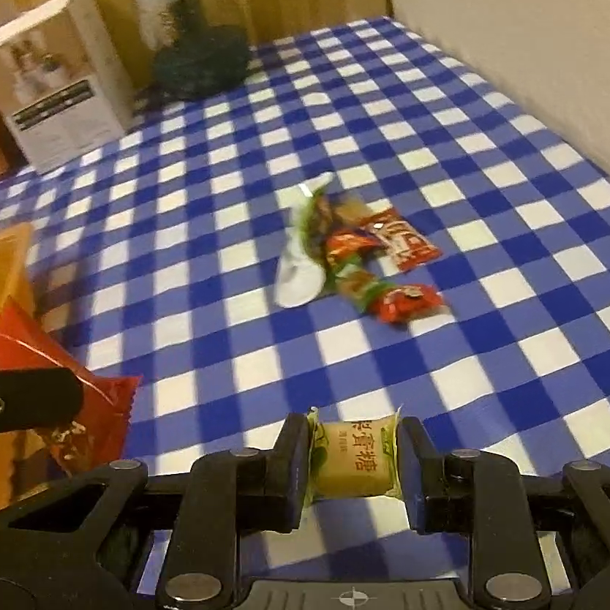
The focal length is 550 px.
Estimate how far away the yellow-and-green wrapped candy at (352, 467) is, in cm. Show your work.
True span ≈ 2.0 cm
Endpoints: (351, 421), (354, 497)
Span in pixels = √((354 - 351)² + (497 - 421)²) = 76 px
Depth = focal length · true span / span in pixels = 550 · 2.0 / 76 = 14.5 cm
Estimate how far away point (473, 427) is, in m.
0.275
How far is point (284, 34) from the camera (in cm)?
71.1
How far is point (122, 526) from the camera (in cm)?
7.1
